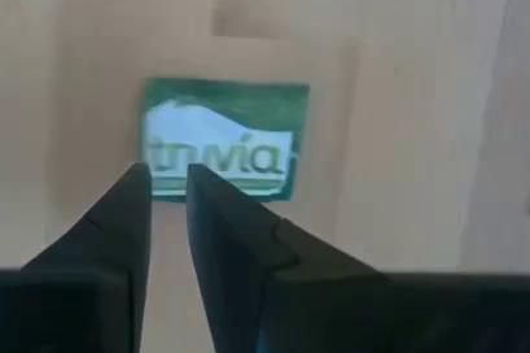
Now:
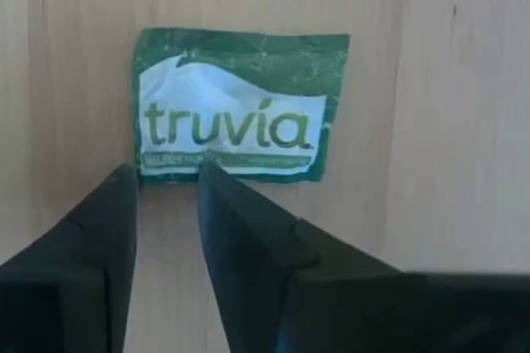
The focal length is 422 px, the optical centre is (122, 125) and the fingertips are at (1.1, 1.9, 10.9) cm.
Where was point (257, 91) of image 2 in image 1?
[239, 128]
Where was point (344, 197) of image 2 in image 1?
[310, 212]
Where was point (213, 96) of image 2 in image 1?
[204, 132]
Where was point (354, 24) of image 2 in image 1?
[316, 75]
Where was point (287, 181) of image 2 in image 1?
[263, 200]
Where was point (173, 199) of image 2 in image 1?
[171, 214]
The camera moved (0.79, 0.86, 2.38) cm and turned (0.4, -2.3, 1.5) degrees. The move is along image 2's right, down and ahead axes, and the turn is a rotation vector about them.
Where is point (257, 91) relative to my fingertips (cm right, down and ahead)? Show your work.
Match in image 1: (239, 128)
Lens distortion: small
With the camera's turn undone = (239, 128) rotated by (-0.4, 2.3, -1.5) degrees = (258, 128)
Disparity in y = 128 - 91 = 37 px
Pixels from centre = 128 - 125 = 3 px
Depth = (focal length * move down - pixels from centre * move ahead) / disparity = (422 * 0.86 - 3 * 2.38) / 37 = (362.92 - 7.14) / 37 = 355.78 / 37 = 9.6 cm
Right of the camera = (x - centre x) * depth / focal length = (257 - 122) * 9.6 / 422 = 3.1 cm
Down from the camera = (y - centre y) * depth / focal length = (91 - 125) * 9.6 / 422 = -0.8 cm
From the fingertips = (right, down, depth) - fingertips = (3.1, -0.8, 9.6) - (1.1, 1.9, 10.9) = (2.0, -2.7, -1.3) cm
Between the fingers? no
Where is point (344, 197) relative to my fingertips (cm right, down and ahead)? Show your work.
Match in image 1: (310, 212)
Lens distortion: small
With the camera's turn undone = (310, 212) rotated by (-0.4, 2.3, -1.5) degrees = (333, 211)
Disparity in y = 211 - 197 = 14 px
Pixels from centre = 211 - 125 = 86 px
Depth = (focal length * move down - pixels from centre * move ahead) / disparity = (422 * 0.86 - 86 * 2.38) / 14 = (362.92 - 204.68) / 14 = 158.24 / 14 = 11.3 cm
Right of the camera = (x - centre x) * depth / focal length = (344 - 122) * 11.3 / 422 = 5.9 cm
Down from the camera = (y - centre y) * depth / focal length = (197 - 125) * 11.3 / 422 = 1.9 cm
From the fingertips = (right, down, depth) - fingertips = (5.9, 1.9, 11.3) - (1.1, 1.9, 10.9) = (4.8, 0.0, 0.4) cm
Between the fingers? maybe
